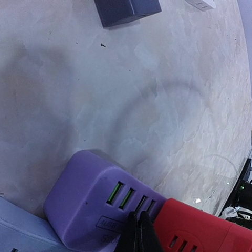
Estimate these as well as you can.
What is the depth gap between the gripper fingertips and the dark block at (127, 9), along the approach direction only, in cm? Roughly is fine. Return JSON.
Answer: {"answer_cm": 4}
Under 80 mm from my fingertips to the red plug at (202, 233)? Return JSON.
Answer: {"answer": true}
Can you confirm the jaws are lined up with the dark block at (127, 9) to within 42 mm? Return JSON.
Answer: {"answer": false}
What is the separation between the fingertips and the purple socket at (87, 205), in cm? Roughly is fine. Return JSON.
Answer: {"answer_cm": 3}
